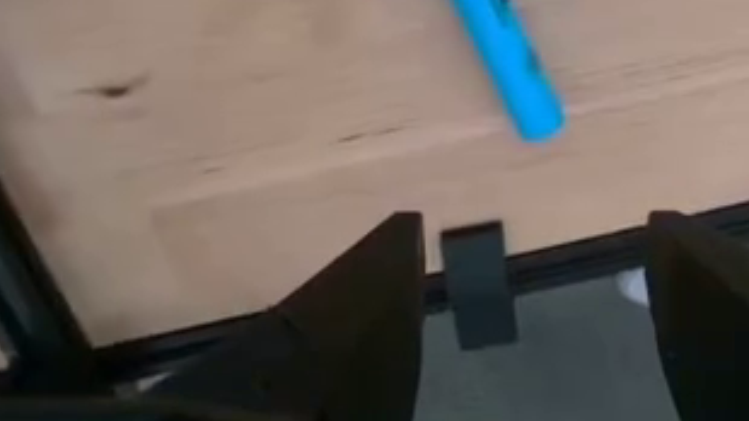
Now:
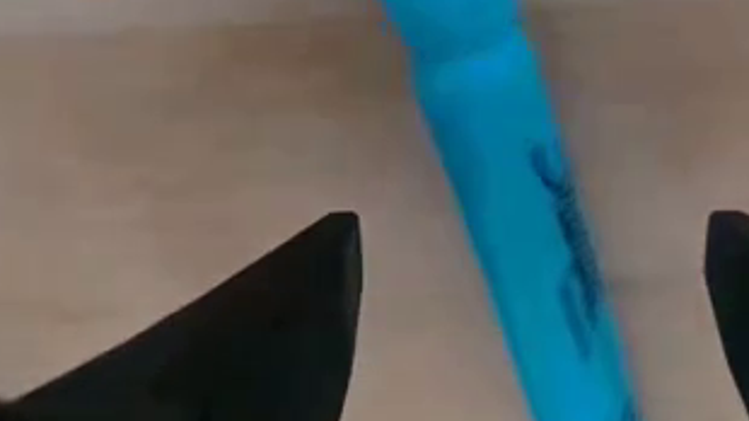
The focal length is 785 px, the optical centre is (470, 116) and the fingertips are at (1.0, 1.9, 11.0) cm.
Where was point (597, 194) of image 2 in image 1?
out of view
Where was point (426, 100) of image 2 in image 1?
out of view
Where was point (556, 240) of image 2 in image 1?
out of view
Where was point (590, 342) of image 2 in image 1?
[506, 20]
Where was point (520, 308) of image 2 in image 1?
[468, 0]
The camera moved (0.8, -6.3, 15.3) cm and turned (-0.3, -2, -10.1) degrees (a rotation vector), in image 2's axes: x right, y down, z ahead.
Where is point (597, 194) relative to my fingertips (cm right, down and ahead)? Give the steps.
Match in image 1: out of view, so can't triangulate
Depth by eye ≈ 12.4 cm
Right of the camera = (x - centre x) · depth / focal length = (597 - 470) · 12.4 / 785 = 2.0 cm
Down from the camera = (y - centre y) · depth / focal length = (194 - 116) · 12.4 / 785 = 1.2 cm
From the fingertips = (right, down, depth) - fingertips = (2.0, 1.2, 12.4) - (1.0, 1.9, 11.0) = (1.0, -0.7, 1.4) cm
Between the fingers? no
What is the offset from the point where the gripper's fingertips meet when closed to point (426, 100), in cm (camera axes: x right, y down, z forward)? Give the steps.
Match in image 1: out of view, so can't triangulate
Depth by eye ≈ 9.9 cm
Right of the camera = (x - centre x) · depth / focal length = (426 - 470) · 9.9 / 785 = -0.6 cm
Down from the camera = (y - centre y) · depth / focal length = (100 - 116) · 9.9 / 785 = -0.2 cm
From the fingertips = (right, down, depth) - fingertips = (-0.6, -0.2, 9.9) - (1.0, 1.9, 11.0) = (-1.6, -2.1, -1.1) cm
Between the fingers? no
